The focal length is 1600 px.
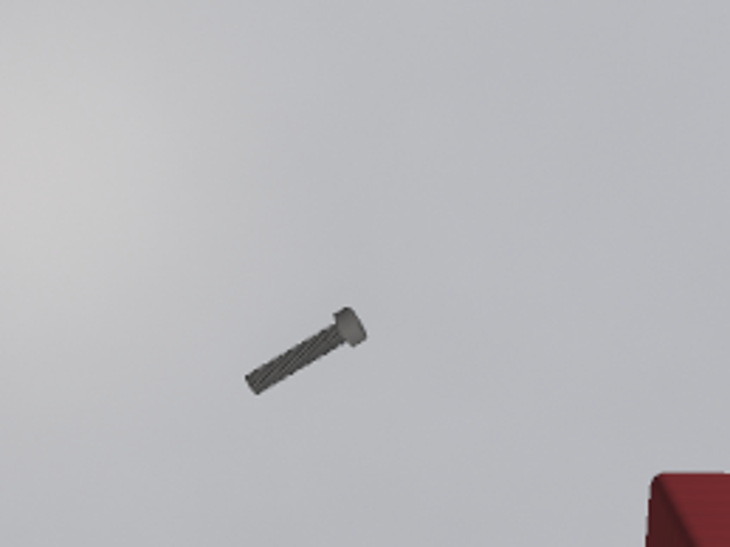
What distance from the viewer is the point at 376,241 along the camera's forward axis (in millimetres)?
256

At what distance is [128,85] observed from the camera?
9.68 inches

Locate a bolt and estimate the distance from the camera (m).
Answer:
(308, 351), 0.256 m

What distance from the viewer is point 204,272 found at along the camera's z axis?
256mm

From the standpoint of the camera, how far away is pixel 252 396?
26.3 centimetres

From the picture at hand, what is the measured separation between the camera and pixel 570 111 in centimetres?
25.2

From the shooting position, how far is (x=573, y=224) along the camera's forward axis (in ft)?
0.845

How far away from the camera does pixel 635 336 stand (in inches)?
10.40
